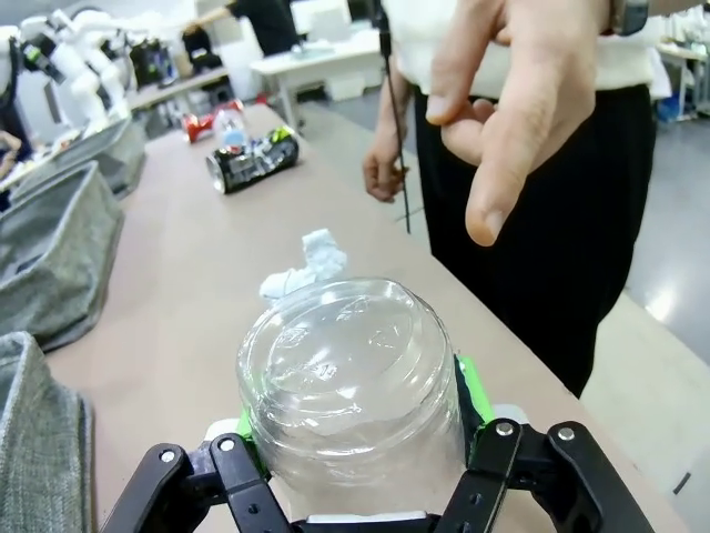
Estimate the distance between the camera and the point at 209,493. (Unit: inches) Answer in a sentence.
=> It's 3.8 inches away.
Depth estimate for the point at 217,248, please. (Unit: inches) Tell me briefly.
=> Roughly 14.8 inches from the viewpoint.
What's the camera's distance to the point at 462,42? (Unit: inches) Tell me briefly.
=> Roughly 6.1 inches from the viewpoint.
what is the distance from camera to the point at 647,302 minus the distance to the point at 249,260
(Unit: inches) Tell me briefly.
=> 36.2 inches farther.
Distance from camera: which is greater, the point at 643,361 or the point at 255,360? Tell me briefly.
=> the point at 643,361
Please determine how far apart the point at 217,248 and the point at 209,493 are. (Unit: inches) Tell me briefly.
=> Roughly 12.1 inches.
